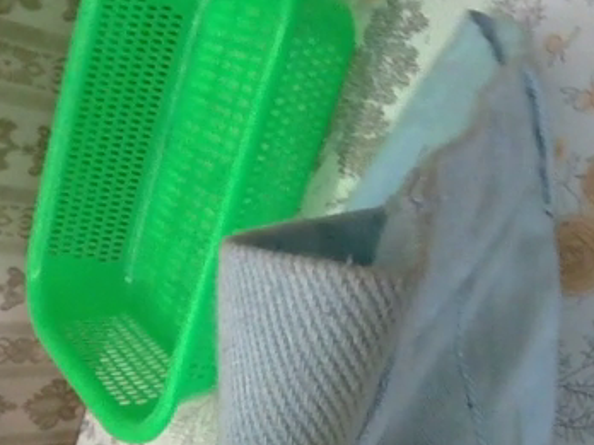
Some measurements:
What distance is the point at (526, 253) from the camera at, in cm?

32.6

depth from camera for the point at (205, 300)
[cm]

41.2

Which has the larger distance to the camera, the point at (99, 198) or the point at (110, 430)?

point at (99, 198)

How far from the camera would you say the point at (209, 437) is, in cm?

54.7

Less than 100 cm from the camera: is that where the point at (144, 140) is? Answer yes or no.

yes

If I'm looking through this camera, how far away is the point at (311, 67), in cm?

43.4

